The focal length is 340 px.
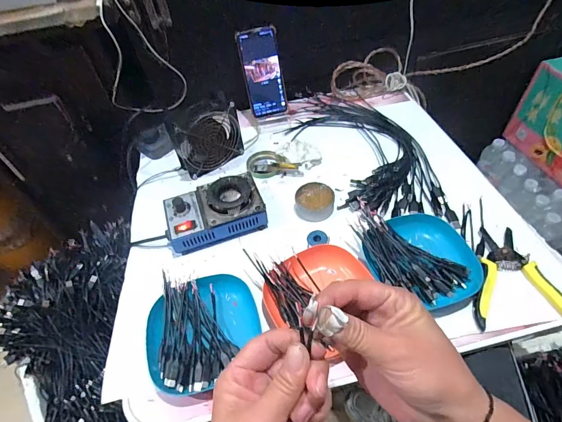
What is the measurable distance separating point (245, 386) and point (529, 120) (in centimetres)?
104.3

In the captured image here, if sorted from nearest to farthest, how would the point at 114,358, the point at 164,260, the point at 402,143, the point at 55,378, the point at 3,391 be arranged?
1. the point at 114,358
2. the point at 164,260
3. the point at 402,143
4. the point at 55,378
5. the point at 3,391

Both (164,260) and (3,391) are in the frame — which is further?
(3,391)

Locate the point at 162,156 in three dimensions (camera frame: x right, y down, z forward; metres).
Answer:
(-0.239, -0.110, 0.695)

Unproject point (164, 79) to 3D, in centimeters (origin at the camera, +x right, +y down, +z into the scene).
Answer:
(-22.4, -25.1, 65.8)

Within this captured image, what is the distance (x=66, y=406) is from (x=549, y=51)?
1339 mm

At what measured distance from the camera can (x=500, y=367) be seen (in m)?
0.426

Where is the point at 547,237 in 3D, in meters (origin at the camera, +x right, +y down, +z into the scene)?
(0.674, 0.067, 0.868)

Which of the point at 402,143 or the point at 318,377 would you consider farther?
the point at 402,143

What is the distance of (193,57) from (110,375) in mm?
546

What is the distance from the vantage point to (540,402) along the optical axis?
57.0 centimetres

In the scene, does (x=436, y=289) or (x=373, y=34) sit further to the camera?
(x=373, y=34)

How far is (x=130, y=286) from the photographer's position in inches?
19.98

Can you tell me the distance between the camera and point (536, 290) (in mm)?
443

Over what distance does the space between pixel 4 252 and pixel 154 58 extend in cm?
88.0

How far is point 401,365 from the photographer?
0.219 meters

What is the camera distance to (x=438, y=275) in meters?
0.463

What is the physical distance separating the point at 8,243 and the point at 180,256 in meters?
0.887

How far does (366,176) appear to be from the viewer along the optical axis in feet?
1.979

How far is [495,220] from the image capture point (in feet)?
1.695

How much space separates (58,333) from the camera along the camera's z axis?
70.7cm

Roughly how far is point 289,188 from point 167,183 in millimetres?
227

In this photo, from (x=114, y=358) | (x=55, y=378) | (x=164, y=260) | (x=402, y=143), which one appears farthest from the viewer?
(x=55, y=378)
